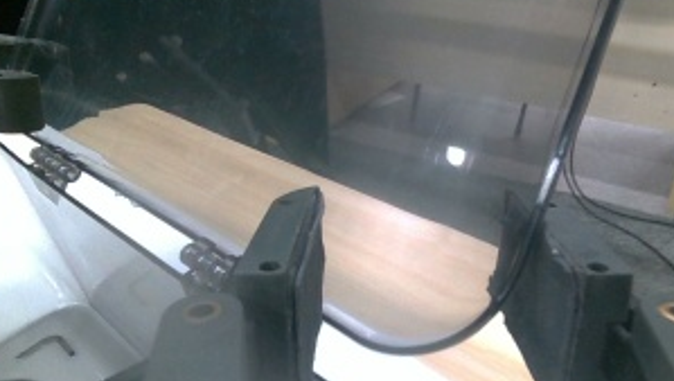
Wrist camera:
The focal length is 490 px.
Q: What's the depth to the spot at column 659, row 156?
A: Maybe 55 in.
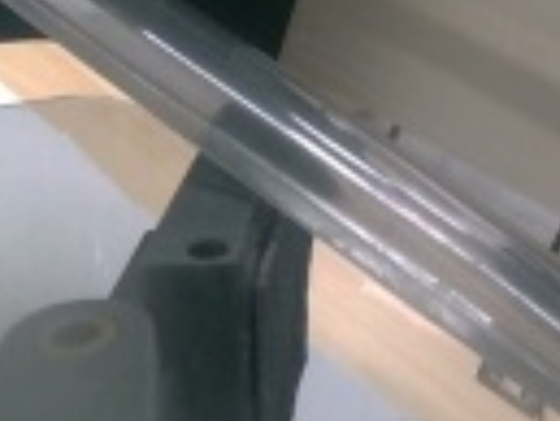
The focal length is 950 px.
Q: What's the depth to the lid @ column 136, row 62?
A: Maybe 4 in.
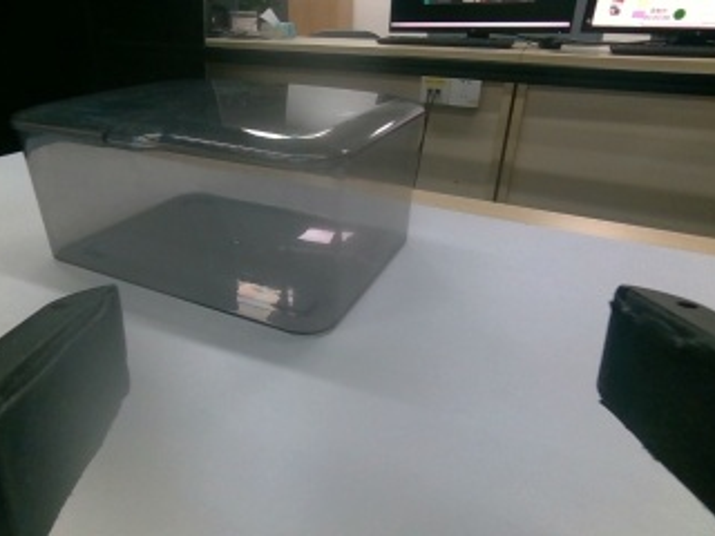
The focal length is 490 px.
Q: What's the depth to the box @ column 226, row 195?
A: Maybe 10 in.
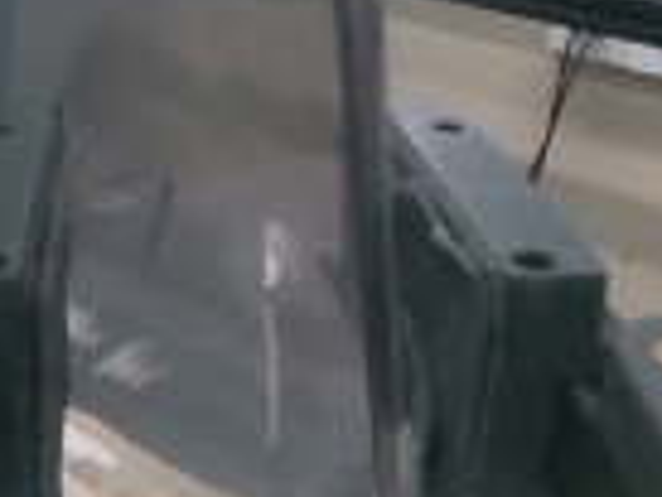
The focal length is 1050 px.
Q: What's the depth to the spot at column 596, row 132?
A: Maybe 51 in.
